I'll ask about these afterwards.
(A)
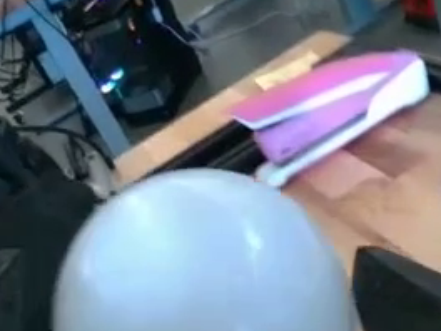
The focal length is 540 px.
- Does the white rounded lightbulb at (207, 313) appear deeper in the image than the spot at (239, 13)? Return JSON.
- {"answer": false}
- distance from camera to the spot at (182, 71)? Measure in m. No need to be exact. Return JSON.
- {"answer_m": 2.5}
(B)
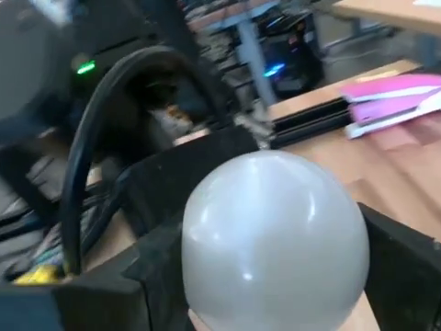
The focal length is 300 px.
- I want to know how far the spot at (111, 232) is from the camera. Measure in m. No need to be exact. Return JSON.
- {"answer_m": 0.5}
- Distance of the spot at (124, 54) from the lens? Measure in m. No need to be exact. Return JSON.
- {"answer_m": 0.2}
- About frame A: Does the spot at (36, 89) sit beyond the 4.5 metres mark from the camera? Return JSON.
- {"answer": false}
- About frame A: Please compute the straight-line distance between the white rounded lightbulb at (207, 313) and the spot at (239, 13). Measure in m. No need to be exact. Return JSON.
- {"answer_m": 3.0}
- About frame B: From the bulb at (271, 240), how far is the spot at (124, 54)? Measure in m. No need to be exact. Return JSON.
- {"answer_m": 0.2}
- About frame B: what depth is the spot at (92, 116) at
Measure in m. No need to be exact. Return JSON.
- {"answer_m": 0.1}
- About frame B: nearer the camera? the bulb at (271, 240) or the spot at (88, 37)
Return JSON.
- {"answer": "bulb at (271, 240)"}
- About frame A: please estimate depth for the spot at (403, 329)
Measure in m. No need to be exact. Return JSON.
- {"answer_m": 0.1}
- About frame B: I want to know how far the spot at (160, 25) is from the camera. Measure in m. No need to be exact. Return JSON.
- {"answer_m": 0.4}
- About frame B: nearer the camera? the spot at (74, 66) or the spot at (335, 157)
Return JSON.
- {"answer": "spot at (74, 66)"}
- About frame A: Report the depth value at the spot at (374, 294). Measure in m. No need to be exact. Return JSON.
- {"answer_m": 0.1}
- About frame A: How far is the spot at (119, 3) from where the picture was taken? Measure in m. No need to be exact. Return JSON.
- {"answer_m": 2.2}
